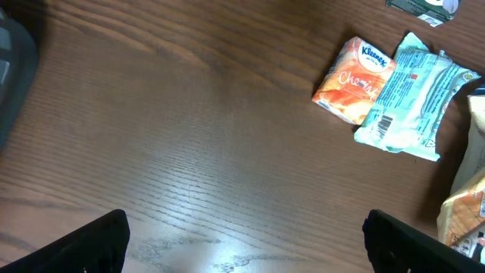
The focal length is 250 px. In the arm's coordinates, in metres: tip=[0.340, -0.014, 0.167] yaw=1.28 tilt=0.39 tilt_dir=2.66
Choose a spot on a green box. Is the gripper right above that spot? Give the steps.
Green box: at (435, 11)
Spot straight below the gripper: (229, 156)
Offset right in the image ≈ 0.207 m
Offset up in the image ≈ 0.153 m
Image right, in the arm's axes = (cos(yaw), sin(yaw)) = (cos(1.28), sin(1.28)) = (0.287, 0.958)
Image up, in the arm's axes = (-sin(yaw), cos(yaw)) = (-0.958, 0.287)
Move = offset right × image right + offset up × image up = 0.207 × (0.287, 0.958) + 0.153 × (-0.958, 0.287) = (-0.087, 0.242) m
Target = tip + move = (0.340, -0.014) + (-0.087, 0.242) = (0.253, 0.228) m
Length of the move = √((-0.087)² + 0.242²) = 0.257 m
Lined up (within 0.02 m)? 0.257 ≥ 0.02, so no
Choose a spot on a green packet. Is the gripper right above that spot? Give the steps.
Green packet: at (398, 129)
Spot straight below the gripper: (229, 156)
Offset right in the image ≈ 0.170 m
Offset up in the image ≈ 0.033 m
Image right, in the arm's axes = (cos(yaw), sin(yaw)) = (cos(1.28), sin(1.28)) = (0.287, 0.958)
Image up, in the arm's axes = (-sin(yaw), cos(yaw)) = (-0.958, 0.287)
Move = offset right × image right + offset up × image up = 0.170 × (0.287, 0.958) + 0.033 × (-0.958, 0.287) = (0.017, 0.172) m
Target = tip + move = (0.340, -0.014) + (0.017, 0.172) = (0.357, 0.158) m
Length of the move = √(0.017² + 0.172²) = 0.173 m
Lined up (within 0.02 m)? 0.173 ≥ 0.02, so no
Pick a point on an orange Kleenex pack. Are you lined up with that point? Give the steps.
Orange Kleenex pack: at (361, 72)
Spot straight below the gripper: (229, 156)
Offset right in the image ≈ 0.127 m
Offset up in the image ≈ 0.088 m
Image right, in the arm's axes = (cos(yaw), sin(yaw)) = (cos(1.28), sin(1.28)) = (0.287, 0.958)
Image up, in the arm's axes = (-sin(yaw), cos(yaw)) = (-0.958, 0.287)
Move = offset right × image right + offset up × image up = 0.127 × (0.287, 0.958) + 0.088 × (-0.958, 0.287) = (-0.048, 0.147) m
Target = tip + move = (0.340, -0.014) + (-0.048, 0.147) = (0.292, 0.133) m
Length of the move = √((-0.048)² + 0.147²) = 0.155 m
Lined up (within 0.02 m)? 0.155 ≥ 0.02, so no
